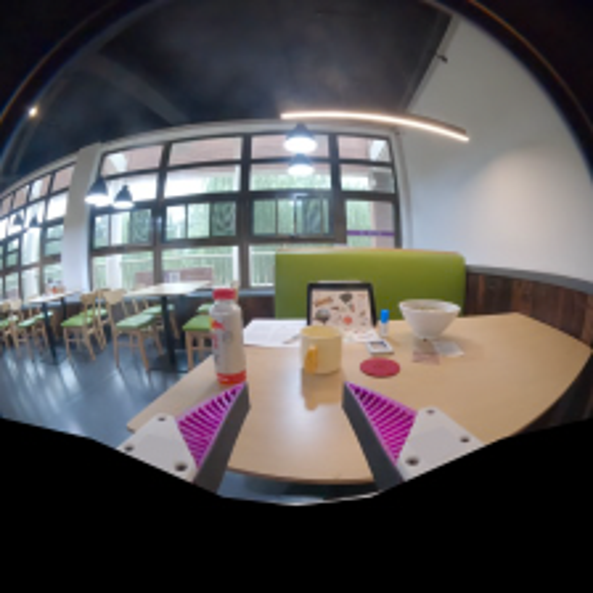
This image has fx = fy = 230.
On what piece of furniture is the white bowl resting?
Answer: On the wooden table
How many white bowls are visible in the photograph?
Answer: One
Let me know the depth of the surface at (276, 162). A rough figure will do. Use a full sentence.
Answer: The surface at (276, 162) has a depth from the camera of 10 ft.
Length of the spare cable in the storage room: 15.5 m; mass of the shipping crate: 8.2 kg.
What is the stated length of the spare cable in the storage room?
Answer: 15.5 m
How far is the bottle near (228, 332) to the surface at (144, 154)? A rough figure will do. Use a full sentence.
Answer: The bottle near (228, 332) and the surface at (144, 154) sit about 13 ft from each other.
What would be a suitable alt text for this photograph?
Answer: A gripper faces a wooden table holding a cup, a bottle and a bowl in a dining area with large windows.
